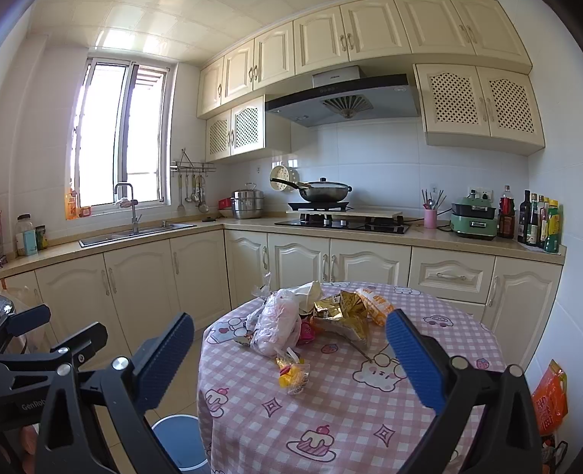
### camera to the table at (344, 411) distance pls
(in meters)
0.227 meters.

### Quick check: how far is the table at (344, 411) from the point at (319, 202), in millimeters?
1277 millimeters.

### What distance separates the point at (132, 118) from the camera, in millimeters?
1489 millimeters.

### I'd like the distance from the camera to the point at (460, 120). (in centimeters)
89.0 centimeters.

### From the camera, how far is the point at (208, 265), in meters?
1.528 meters.

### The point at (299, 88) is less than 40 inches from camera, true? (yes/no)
No.

